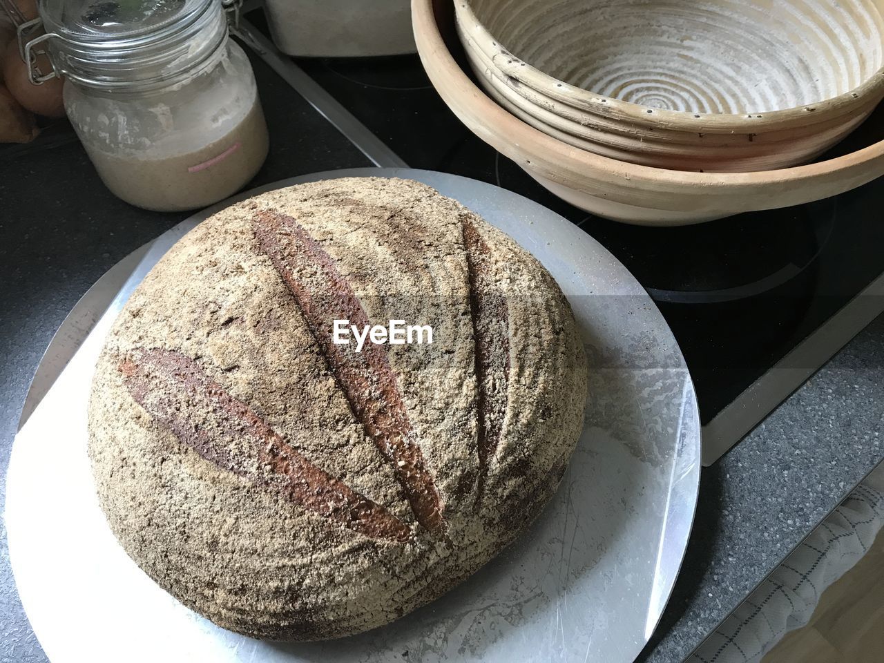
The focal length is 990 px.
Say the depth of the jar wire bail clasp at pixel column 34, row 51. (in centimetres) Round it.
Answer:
60 centimetres
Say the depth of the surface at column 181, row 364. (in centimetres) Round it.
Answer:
46 centimetres
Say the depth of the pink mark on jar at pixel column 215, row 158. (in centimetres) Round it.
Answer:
59 centimetres
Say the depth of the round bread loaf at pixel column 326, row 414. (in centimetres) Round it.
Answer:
44 centimetres
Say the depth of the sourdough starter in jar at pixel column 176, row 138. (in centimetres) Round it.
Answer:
57 centimetres
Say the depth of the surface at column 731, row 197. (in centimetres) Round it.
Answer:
48 centimetres
